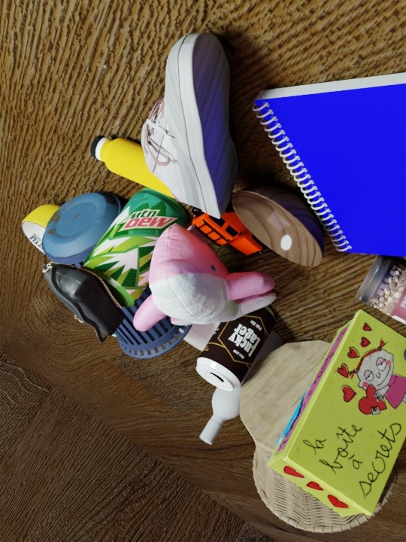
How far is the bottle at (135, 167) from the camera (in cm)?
81.6
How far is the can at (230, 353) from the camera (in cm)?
100.7
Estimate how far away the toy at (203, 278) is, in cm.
88.1
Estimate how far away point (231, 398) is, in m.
1.03
